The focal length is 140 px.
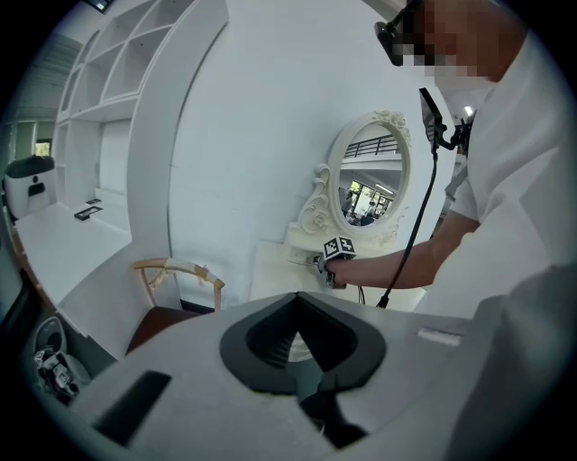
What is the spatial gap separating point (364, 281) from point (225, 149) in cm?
74.8

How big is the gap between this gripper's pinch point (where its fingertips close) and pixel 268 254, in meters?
0.520

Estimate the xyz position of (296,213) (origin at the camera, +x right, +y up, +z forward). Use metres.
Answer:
(0.019, 0.084, 0.694)

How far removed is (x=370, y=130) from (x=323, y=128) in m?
0.284

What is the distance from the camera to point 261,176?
608 mm

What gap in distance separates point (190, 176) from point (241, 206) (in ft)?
0.996

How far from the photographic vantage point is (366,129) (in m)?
0.564

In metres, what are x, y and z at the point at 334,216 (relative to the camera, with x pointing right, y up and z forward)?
(0.207, 0.068, 0.662)

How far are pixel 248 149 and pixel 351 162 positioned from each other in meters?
0.511

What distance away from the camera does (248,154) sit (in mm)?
564

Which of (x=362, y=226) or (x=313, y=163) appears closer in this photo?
(x=313, y=163)

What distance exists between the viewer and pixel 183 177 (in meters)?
0.552

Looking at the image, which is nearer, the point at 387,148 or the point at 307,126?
the point at 307,126

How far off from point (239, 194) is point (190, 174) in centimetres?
27.5

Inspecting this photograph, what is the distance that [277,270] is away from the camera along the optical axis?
0.524 m

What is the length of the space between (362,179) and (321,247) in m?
0.453

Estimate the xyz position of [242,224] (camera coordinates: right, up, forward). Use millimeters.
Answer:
(-262, 28, 681)

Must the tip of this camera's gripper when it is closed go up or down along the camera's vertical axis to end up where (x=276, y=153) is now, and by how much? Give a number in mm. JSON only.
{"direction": "up", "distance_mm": 407}

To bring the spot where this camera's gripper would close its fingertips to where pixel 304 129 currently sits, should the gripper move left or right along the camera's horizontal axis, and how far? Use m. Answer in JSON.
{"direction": "right", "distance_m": 0.046}

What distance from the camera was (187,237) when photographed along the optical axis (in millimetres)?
663

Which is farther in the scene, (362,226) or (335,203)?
(362,226)

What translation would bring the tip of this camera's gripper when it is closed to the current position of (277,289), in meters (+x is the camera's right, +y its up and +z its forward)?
(-0.059, -0.146, 0.322)

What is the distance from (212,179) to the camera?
0.581 meters

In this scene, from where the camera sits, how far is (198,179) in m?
0.571

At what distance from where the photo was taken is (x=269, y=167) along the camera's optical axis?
597 mm
